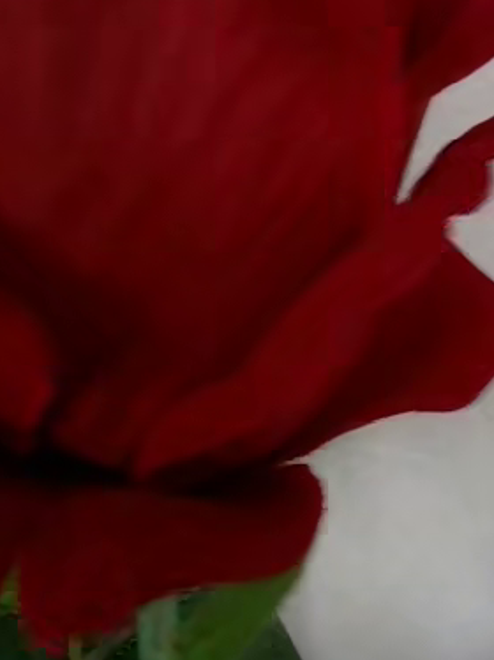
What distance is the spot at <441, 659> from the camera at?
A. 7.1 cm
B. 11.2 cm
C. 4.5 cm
B
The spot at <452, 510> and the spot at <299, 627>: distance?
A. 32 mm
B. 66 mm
A
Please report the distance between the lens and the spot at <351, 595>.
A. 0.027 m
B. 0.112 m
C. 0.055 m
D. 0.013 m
B
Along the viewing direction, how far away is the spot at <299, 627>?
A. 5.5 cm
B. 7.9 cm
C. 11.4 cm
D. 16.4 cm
C
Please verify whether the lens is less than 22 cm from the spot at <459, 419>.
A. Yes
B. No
A
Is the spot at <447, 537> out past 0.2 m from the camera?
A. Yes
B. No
B
